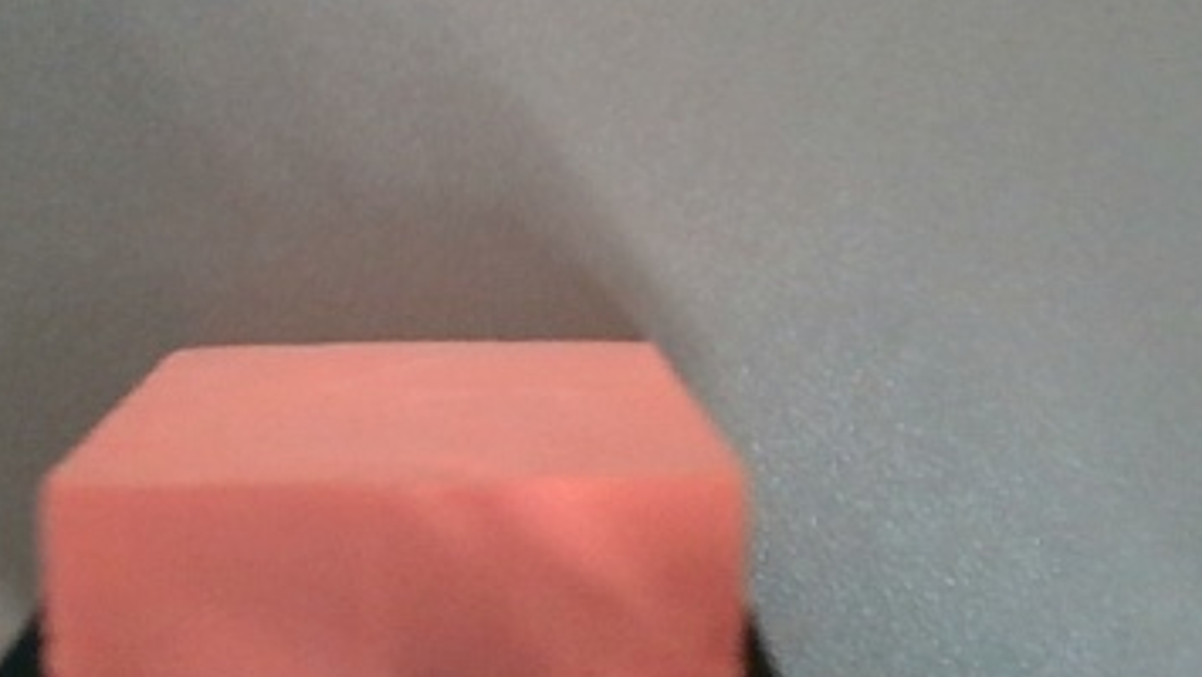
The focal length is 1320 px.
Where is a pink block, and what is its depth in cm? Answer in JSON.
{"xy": [391, 610], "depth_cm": 11.5}
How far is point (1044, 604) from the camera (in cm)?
17.8
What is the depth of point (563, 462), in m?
0.12
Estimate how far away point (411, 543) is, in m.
0.11
